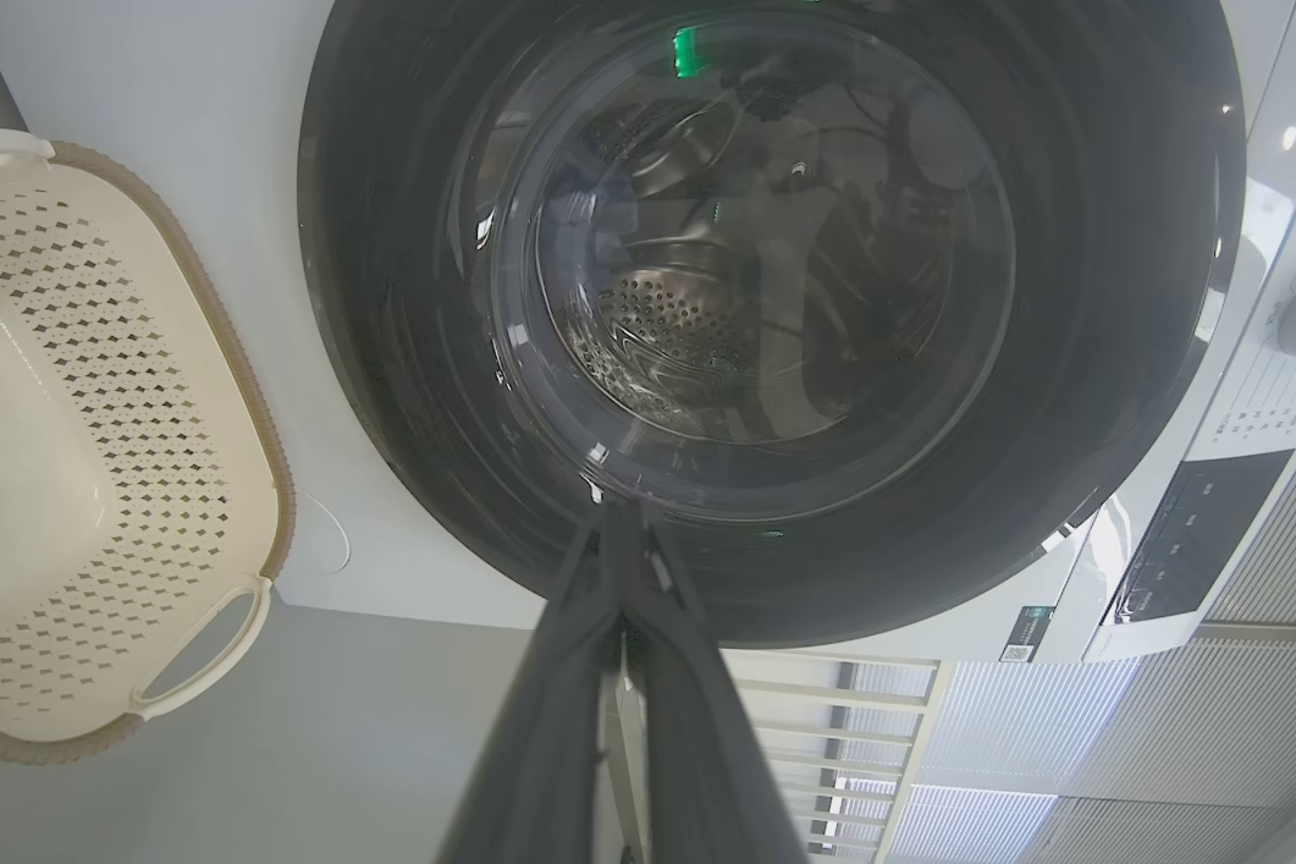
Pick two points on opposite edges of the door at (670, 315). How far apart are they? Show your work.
Actual span ≈ 42.6 cm
Endpoints: (316, 315), (1198, 315)
Span in pixels = 1198 - 316 = 882 px
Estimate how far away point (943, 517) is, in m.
0.346
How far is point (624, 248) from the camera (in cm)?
35.2
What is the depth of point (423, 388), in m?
0.343
